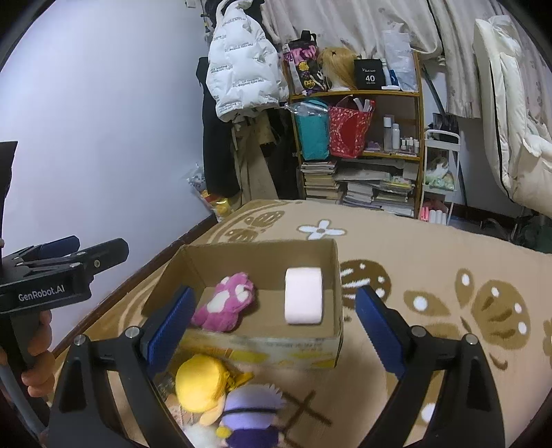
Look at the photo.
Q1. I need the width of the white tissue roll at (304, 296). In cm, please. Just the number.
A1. 5

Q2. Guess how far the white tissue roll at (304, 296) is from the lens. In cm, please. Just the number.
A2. 27

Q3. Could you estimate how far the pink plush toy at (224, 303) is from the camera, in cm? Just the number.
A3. 29

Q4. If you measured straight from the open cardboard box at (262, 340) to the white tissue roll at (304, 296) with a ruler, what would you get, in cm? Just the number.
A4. 11

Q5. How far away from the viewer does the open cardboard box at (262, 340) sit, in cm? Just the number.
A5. 18

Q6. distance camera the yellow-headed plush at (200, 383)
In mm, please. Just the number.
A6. 193

